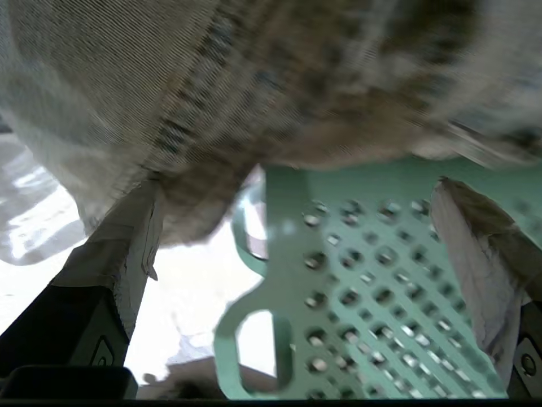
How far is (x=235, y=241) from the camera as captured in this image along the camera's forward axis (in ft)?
2.013

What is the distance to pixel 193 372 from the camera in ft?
2.384

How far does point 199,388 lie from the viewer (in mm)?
730

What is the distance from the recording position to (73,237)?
62.4 cm

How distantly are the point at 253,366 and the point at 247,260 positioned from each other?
24.1cm

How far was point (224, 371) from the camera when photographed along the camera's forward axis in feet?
1.116

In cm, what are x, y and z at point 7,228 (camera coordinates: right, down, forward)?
(-45.5, 4.2, 62.1)

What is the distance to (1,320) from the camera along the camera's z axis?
69.8cm

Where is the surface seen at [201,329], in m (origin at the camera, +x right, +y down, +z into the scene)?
(-0.130, 0.238, 0.686)

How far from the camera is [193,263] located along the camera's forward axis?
2.077ft

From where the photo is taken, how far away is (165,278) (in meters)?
0.644

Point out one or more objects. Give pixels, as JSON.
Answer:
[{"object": "clothes", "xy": [245, 85]}]
